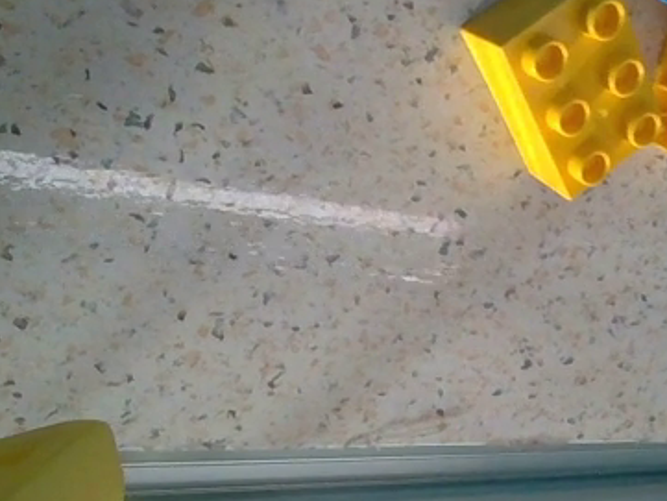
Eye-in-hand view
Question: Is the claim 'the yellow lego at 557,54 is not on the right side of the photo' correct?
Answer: No

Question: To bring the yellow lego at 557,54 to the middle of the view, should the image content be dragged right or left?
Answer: Left

